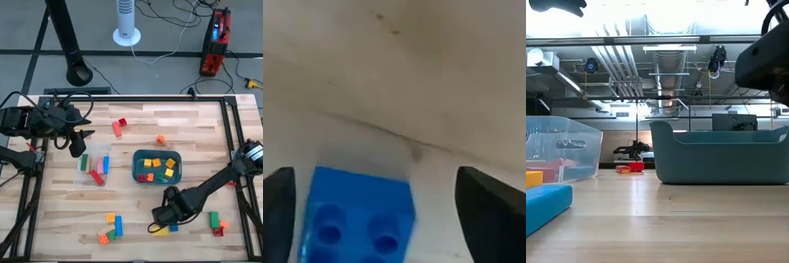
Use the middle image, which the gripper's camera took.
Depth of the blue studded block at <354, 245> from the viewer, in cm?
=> 10.7 centimetres
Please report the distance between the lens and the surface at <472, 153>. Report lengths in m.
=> 0.123 metres
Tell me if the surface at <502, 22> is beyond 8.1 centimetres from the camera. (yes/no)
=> Yes
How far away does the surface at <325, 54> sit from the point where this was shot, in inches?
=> 4.2 inches
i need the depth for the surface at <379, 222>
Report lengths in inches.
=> 4.1 inches
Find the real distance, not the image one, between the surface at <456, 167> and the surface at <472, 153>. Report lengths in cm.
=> 0.7 centimetres
